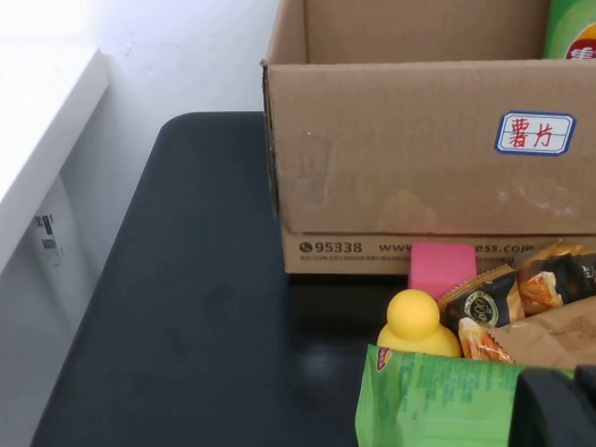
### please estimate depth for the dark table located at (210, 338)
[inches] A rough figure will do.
16 in

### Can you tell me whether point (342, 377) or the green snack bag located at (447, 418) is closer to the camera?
the green snack bag located at (447, 418)

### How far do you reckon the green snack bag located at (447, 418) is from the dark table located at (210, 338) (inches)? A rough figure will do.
7 in

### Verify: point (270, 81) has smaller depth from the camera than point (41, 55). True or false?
true

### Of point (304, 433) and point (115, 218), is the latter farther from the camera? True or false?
true

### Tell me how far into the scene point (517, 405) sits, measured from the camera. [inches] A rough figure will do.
4 in

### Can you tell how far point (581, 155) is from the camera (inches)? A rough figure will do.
14 in

